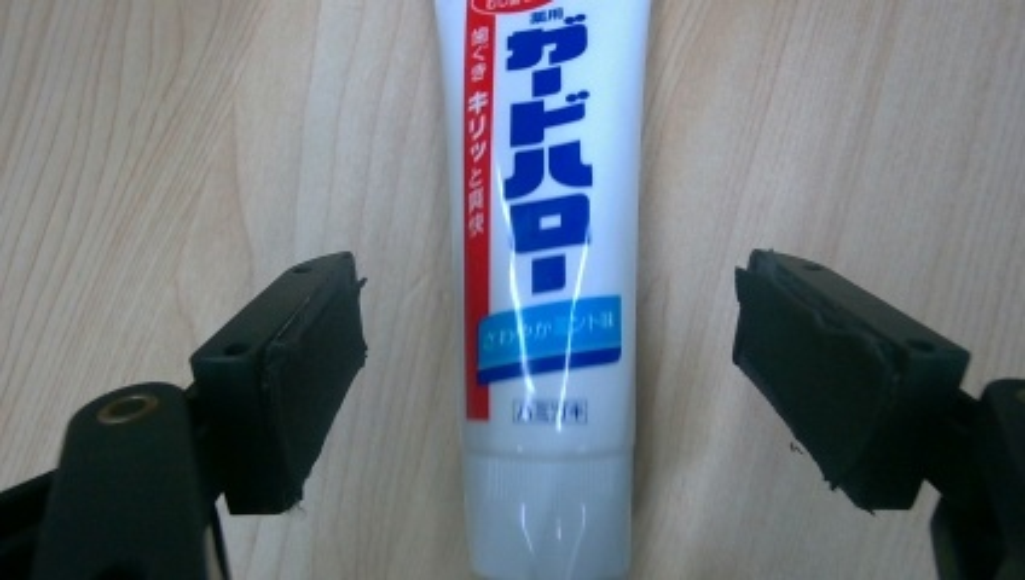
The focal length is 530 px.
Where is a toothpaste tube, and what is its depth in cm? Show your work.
Location: (547, 242)
Opposite edges: (458, 288), (634, 288)
Span in pixels = 634 - 458 = 176 px
Real span ≈ 4.1 cm
Depth = focal length × real span / span in pixels = 530 × 4.1 / 176 = 12.3 cm
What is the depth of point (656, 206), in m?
0.143
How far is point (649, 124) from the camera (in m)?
0.145
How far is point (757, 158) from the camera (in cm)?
14.2
